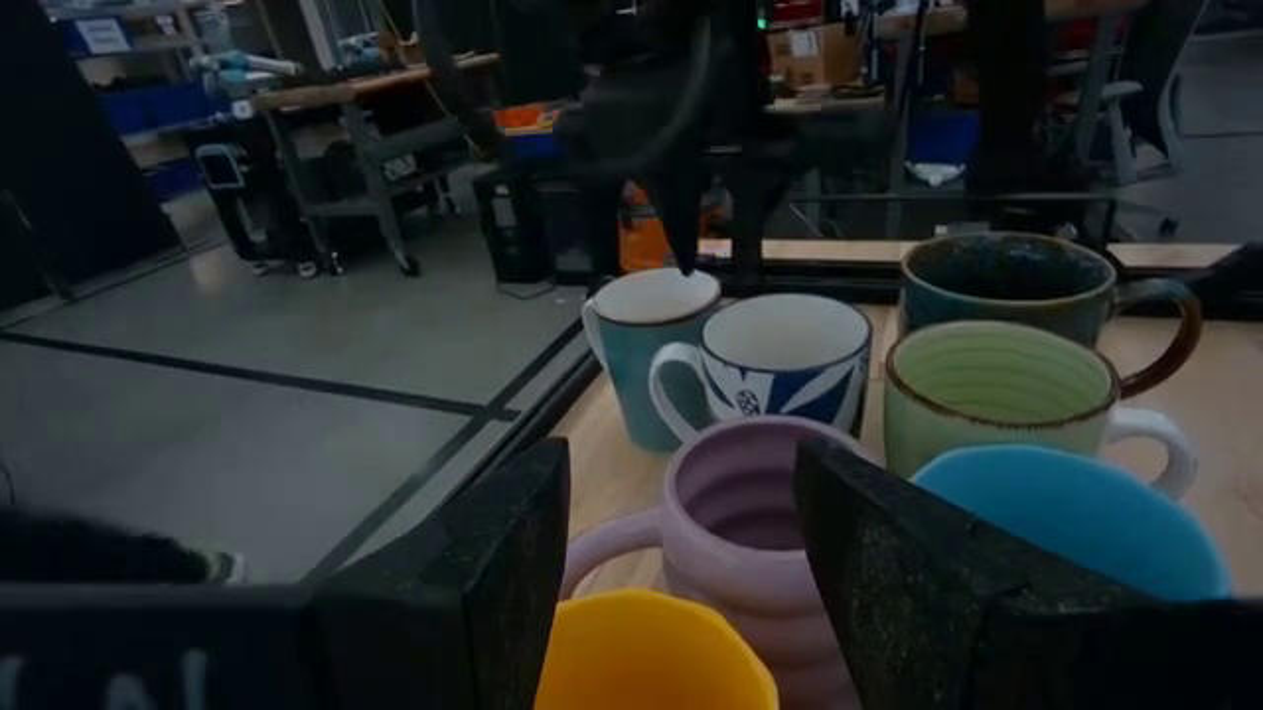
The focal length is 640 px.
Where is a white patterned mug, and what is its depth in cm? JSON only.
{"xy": [796, 324], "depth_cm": 31.6}
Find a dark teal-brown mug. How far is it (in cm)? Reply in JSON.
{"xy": [1029, 279], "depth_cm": 35.5}
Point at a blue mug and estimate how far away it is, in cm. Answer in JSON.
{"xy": [1054, 496], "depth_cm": 22.8}
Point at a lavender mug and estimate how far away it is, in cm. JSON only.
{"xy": [717, 499], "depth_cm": 26.3}
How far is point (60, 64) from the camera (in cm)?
340.1
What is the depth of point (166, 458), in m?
2.14
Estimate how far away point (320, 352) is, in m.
2.71
